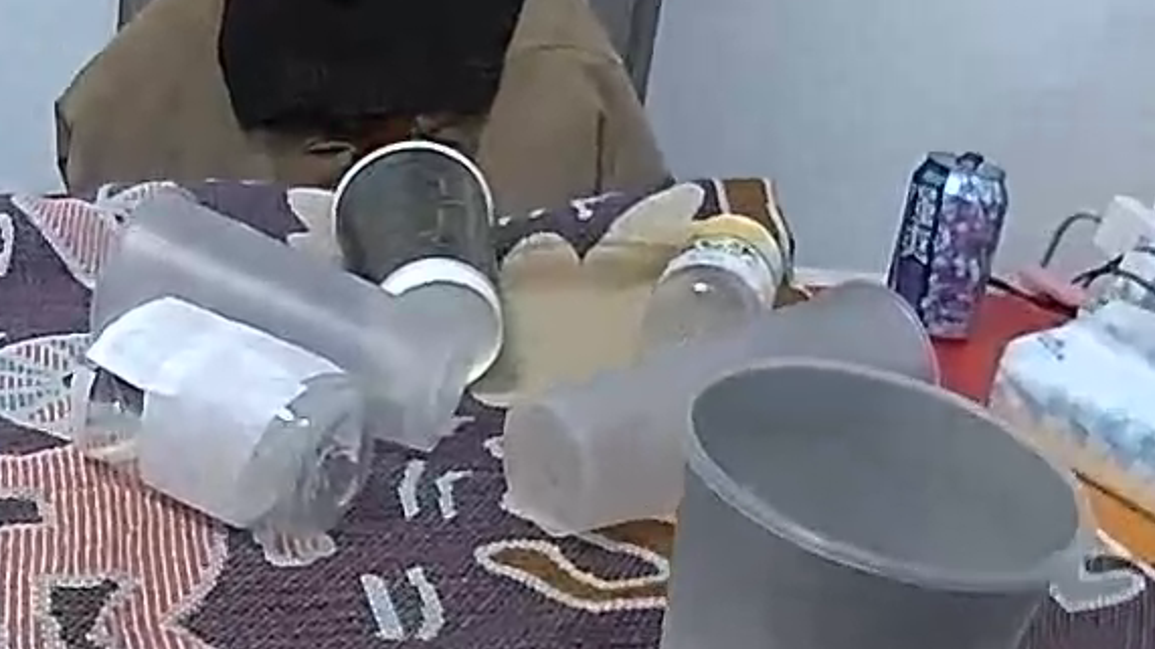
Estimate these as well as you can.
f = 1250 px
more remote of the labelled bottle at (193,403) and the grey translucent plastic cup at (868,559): labelled bottle
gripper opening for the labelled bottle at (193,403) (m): 0.069
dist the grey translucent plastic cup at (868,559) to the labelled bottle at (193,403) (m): 0.290
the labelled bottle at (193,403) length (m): 0.114
